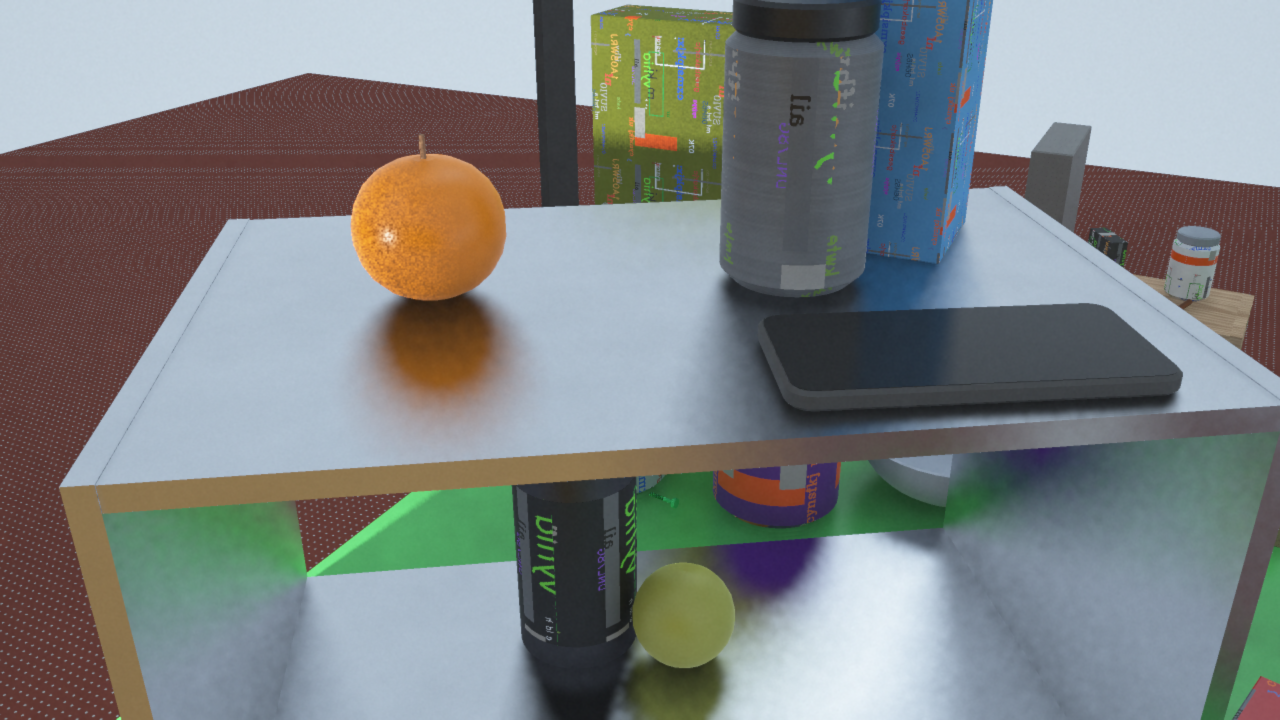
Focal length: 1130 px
Input: Q: distance between the spot at 126,191 and the ball @ 683,615?
Output: 4449 mm
Input: Find the distance between the jar @ 799,143 and the phone @ 961,357.
Output: 112 mm
Input: Depth reading at the phone @ 961,357?
Output: 425 mm
Input: How far into the scene is the ball @ 683,615, counting from the camera?
Output: 594 mm
